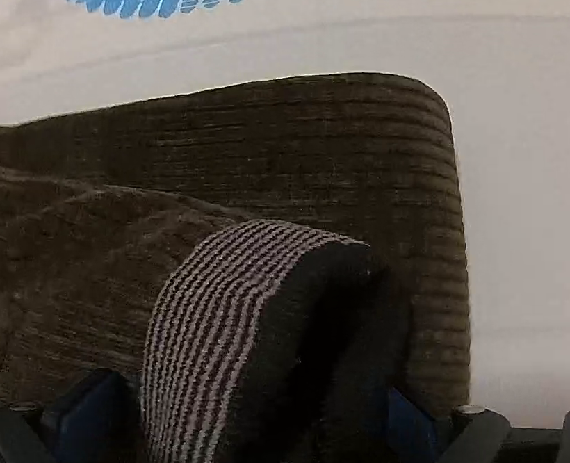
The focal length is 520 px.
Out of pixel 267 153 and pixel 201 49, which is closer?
pixel 267 153

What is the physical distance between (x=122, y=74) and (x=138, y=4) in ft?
0.19

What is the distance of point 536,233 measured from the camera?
21.6 cm

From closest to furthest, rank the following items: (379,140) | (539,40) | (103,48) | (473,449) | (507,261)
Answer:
(473,449)
(379,140)
(507,261)
(539,40)
(103,48)

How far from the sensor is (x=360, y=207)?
18.3cm

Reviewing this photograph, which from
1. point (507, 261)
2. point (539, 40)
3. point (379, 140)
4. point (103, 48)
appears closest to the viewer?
point (379, 140)

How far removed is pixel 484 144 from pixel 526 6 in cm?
10.2

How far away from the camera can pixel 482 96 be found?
9.56 inches

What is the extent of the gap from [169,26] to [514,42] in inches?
7.79

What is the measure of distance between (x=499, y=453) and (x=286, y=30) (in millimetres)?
248

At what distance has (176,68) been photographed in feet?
0.91

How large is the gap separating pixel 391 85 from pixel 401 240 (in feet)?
0.19

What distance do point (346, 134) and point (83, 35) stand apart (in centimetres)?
20.9

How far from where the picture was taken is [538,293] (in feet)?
0.68

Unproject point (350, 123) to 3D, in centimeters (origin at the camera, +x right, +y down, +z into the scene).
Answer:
(2.4, -4.0, 18.7)

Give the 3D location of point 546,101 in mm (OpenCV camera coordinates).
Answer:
(134, -68, 236)

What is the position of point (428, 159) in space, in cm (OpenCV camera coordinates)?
(5.2, -2.6, 18.3)

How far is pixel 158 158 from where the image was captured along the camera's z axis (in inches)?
7.23

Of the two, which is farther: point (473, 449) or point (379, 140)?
point (379, 140)

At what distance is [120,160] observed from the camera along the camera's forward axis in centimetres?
18.7

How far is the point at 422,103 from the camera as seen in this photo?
0.613 ft

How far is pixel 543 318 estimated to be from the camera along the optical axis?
20.3 centimetres

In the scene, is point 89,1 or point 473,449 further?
point 89,1
